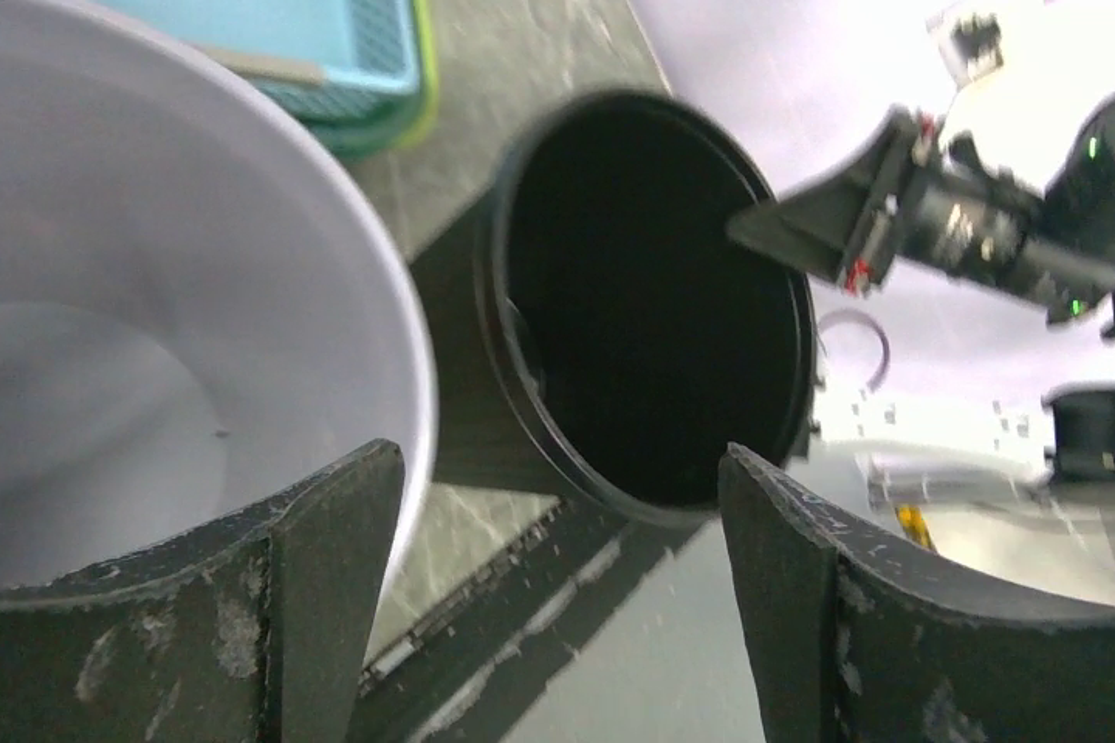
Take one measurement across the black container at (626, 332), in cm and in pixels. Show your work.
Real span ≈ 21.1 cm
Edges: (590, 95), (637, 519)
Apparent span = √((637 − 590)² + (519 − 95)²) = 427 px
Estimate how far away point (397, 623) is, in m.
0.503
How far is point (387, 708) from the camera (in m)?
0.486
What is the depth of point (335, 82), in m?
0.426
